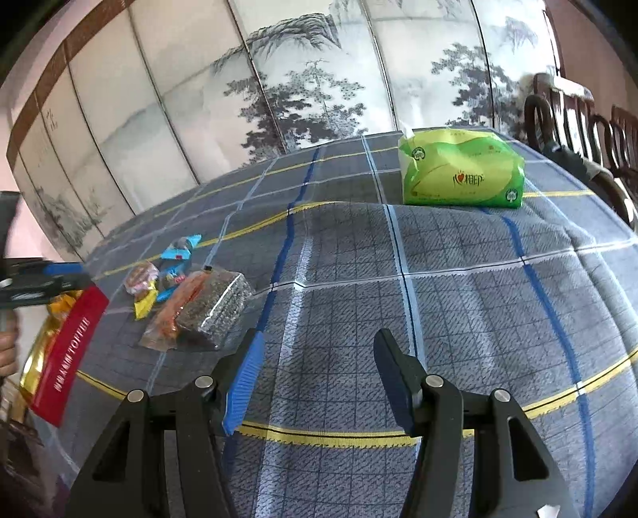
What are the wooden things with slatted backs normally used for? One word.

Sitting

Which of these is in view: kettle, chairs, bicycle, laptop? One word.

Chairs

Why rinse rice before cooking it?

Rinsing washes off surface starch so the grains stick together less.

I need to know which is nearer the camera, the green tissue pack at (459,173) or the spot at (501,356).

The spot at (501,356).

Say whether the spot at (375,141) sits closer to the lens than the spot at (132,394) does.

No.

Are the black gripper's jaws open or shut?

Open, holding nothing

